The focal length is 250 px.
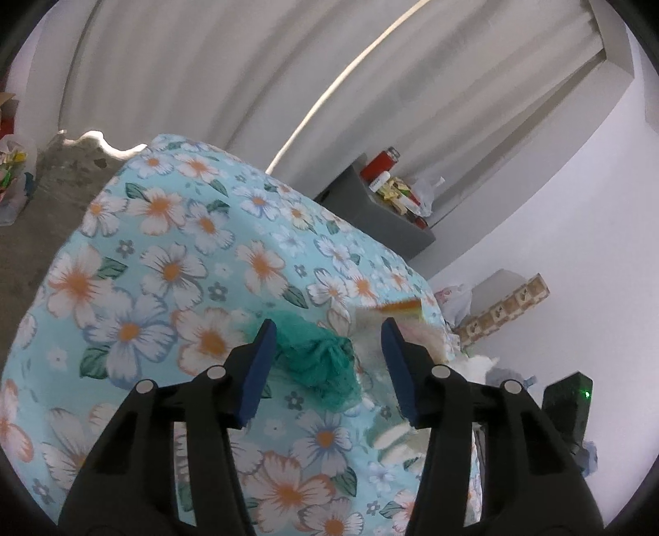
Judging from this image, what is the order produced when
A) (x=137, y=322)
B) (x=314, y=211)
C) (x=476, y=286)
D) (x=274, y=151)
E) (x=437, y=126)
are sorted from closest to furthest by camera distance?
(x=137, y=322) < (x=314, y=211) < (x=274, y=151) < (x=437, y=126) < (x=476, y=286)

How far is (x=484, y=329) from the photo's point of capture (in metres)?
1.345

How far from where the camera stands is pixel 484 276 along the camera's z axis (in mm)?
1526

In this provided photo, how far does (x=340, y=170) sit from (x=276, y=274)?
884mm

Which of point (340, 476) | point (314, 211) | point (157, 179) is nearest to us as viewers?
point (340, 476)

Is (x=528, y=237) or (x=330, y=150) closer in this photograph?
(x=330, y=150)

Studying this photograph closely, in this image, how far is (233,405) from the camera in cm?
6.3

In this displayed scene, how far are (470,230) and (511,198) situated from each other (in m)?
0.301

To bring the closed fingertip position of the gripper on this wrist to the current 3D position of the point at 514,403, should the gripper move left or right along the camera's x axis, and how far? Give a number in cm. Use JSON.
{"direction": "right", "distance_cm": 5.8}

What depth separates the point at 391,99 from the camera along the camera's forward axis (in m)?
0.819

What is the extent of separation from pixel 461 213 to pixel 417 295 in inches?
41.27

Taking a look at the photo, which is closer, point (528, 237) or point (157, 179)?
point (157, 179)

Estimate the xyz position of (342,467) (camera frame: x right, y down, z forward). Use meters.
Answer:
(0.010, 0.177, 0.168)

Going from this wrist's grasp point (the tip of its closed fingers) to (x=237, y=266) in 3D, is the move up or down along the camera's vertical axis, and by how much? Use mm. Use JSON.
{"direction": "up", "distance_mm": 32}

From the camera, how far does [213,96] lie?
0.701m

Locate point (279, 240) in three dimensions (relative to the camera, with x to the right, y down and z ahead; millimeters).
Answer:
(-61, -28, 300)

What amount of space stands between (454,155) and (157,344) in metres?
1.467

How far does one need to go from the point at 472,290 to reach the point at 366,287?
1.622 metres

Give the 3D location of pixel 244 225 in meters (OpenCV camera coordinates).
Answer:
(-0.098, -0.043, 0.274)

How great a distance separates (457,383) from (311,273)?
9.65 inches

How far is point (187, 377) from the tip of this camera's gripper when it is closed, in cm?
10.9

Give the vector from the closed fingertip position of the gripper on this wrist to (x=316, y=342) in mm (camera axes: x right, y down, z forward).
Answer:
(-11, 25, 56)

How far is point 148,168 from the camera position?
22.2cm

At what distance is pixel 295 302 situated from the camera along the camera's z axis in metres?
0.259

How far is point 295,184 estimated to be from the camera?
1.063 meters

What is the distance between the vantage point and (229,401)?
64 mm

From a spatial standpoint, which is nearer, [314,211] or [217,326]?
[217,326]
